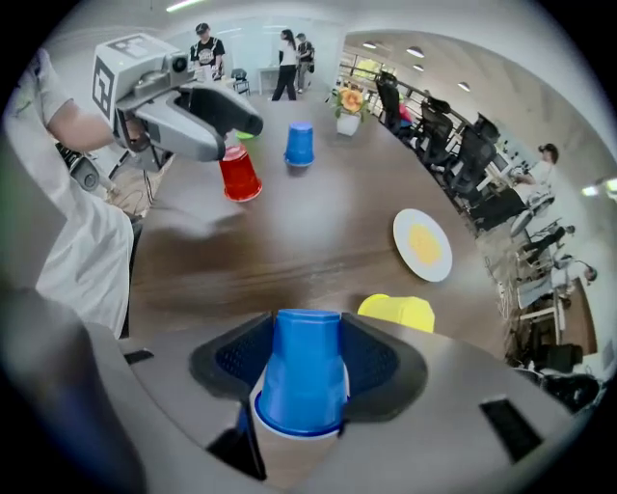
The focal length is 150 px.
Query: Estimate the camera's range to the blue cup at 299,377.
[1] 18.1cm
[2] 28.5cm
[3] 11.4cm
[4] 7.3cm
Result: 4
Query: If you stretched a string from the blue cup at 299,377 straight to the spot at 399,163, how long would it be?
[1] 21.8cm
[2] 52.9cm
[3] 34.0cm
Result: 2
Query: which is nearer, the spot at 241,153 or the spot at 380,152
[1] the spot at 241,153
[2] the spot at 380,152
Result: 1
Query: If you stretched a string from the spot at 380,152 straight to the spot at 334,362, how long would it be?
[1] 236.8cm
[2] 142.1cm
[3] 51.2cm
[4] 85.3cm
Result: 3
